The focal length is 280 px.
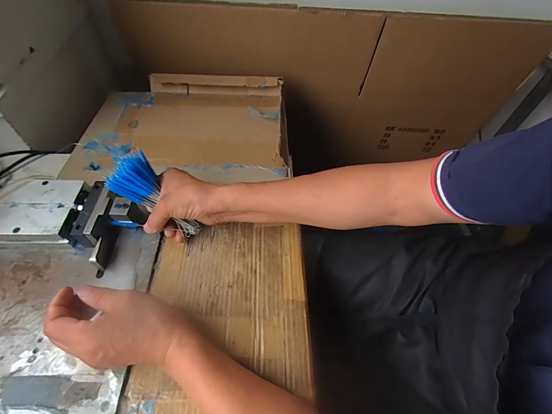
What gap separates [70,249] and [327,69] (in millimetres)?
682

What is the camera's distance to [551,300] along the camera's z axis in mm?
206

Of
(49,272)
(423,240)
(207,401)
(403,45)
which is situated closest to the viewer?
(207,401)

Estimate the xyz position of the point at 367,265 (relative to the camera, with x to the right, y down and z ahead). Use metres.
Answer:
(0.159, 0.101, 0.483)

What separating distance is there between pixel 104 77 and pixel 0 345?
27.86 inches

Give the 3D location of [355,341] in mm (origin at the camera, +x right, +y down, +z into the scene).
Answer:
(125, 213, 439)

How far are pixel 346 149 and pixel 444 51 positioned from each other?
0.388 m

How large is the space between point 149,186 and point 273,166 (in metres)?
0.229

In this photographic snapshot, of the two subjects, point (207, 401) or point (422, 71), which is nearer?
point (207, 401)

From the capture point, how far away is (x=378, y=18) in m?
0.603

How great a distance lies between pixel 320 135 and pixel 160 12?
0.552 meters

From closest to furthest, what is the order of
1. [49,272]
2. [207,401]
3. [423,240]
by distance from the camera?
[207,401], [49,272], [423,240]

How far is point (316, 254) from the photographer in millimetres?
496

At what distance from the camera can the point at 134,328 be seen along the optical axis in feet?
0.929

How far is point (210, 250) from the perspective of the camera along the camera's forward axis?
41.6 cm

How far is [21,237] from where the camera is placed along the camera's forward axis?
1.222 ft

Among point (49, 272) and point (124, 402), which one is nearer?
point (124, 402)

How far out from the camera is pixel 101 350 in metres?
0.267

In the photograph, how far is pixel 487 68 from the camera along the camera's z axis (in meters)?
0.703

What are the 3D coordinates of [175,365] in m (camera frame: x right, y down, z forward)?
(-0.103, 0.162, 0.283)

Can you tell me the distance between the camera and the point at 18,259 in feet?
1.282

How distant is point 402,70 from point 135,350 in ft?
2.667

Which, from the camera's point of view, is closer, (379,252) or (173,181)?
(173,181)
